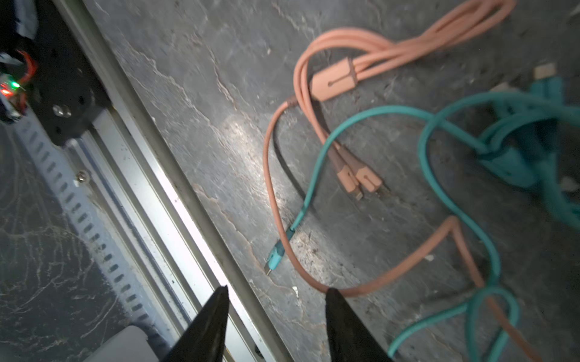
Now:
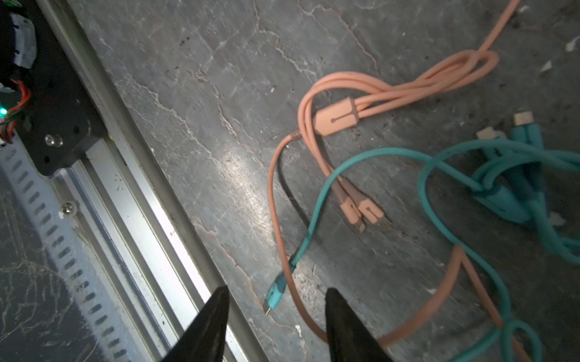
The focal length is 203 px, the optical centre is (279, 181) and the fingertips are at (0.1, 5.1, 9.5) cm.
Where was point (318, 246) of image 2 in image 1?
[315, 213]
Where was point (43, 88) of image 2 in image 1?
[47, 59]
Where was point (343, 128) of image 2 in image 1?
[341, 92]
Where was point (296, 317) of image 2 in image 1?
[293, 279]
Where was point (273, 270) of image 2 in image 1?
[271, 235]
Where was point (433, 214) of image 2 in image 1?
[433, 179]
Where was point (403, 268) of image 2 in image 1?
[399, 235]
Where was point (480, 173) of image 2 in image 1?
[488, 133]
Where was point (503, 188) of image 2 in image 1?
[511, 150]
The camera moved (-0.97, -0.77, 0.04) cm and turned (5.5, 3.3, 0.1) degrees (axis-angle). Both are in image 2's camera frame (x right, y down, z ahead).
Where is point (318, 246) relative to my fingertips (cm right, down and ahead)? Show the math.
Match in image 1: (315, 213)
Lens distortion: small
Without the rotation = (315, 213) rotated by (-5.5, -3.3, -0.1) degrees = (304, 233)
Parallax in x = 304 − 318 = -14 px
Pixels from centre = 304 − 279 = 25 px
Depth = (focal length × move right − pixels from centre × move ahead) ÷ parallax = (203 × (-0.97) − 25 × 0.04) ÷ (-14) = (-196.91 − 1) ÷ (-14) = -197.91 ÷ (-14) = 14.1 cm
Right of the camera ≈ 2.7 cm
Down from the camera ≈ 4.2 cm
Offset = (right, down, depth) − fingertips = (2.7, 4.2, 14.1) − (0.1, 5.1, 9.5) = (2.6, -0.9, 4.6) cm
Between the fingers? no
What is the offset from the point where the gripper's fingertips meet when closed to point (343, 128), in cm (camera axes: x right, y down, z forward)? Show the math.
Match in image 1: (341, 92)
Lens distortion: small
Without the rotation = (341, 92) rotated by (-5.5, -3.3, -0.1) degrees = (326, 115)
Parallax in x = 326 − 343 = -17 px
Pixels from centre = 326 − 279 = 47 px
Depth = (focal length × move right − pixels from centre × move ahead) ÷ parallax = (203 × (-0.97) − 47 × 0.04) ÷ (-17) = (-196.91 − 1.88) ÷ (-17) = -198.79 ÷ (-17) = 11.7 cm
Right of the camera ≈ 3.7 cm
Down from the camera ≈ -2.8 cm
Offset = (right, down, depth) − fingertips = (3.7, -2.8, 11.7) − (0.1, 5.1, 9.5) = (3.6, -7.9, 2.2) cm
Between the fingers? no
